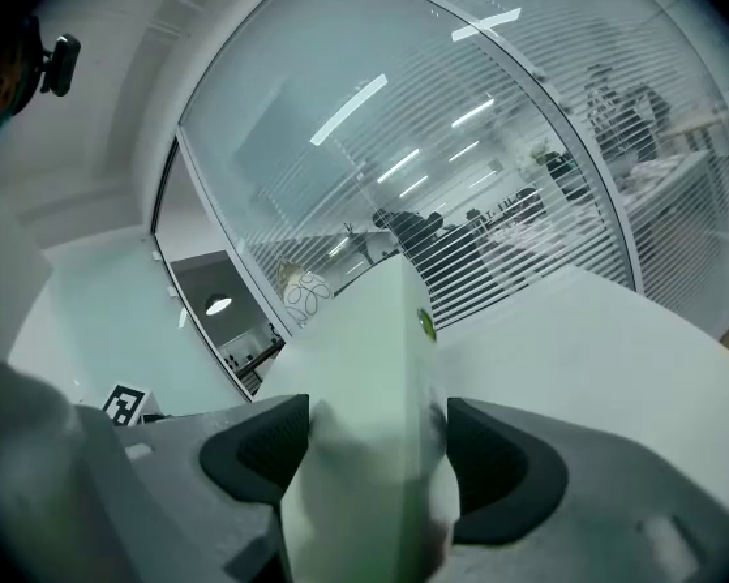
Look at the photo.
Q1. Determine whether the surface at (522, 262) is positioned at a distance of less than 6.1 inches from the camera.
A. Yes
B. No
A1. B

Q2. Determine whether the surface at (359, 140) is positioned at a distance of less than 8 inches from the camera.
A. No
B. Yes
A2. A

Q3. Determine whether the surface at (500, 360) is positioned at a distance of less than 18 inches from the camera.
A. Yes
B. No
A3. A

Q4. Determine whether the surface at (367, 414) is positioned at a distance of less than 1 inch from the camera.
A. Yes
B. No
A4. B

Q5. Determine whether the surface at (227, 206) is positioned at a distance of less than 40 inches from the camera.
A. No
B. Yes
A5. B

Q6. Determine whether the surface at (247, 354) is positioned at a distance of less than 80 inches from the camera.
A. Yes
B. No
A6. B

